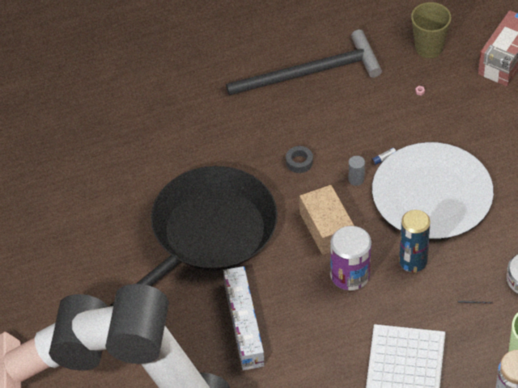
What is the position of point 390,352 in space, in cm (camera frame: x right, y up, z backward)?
(23.8, -28.7, -358.2)

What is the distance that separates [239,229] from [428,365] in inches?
18.44

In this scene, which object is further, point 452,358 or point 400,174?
point 400,174

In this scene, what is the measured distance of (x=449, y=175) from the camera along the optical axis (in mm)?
3841

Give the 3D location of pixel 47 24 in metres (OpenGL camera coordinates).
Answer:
(-0.439, 0.352, -4.111)

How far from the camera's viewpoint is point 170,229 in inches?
148.72

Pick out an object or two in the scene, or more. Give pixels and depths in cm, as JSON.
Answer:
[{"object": "pan", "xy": [211, 220], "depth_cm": 378.9}]

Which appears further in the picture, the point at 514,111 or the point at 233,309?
the point at 514,111

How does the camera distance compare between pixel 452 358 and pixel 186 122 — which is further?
pixel 186 122

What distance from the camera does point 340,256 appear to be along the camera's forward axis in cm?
360.7

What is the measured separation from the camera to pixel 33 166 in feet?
12.742

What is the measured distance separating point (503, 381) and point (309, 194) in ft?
1.849

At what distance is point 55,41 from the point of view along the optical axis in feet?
13.391

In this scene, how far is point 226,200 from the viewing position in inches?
150.25

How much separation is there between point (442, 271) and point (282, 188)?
1.179 ft

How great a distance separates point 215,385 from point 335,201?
54.2cm

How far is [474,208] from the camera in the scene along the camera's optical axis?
378.2cm

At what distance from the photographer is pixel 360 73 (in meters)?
4.008
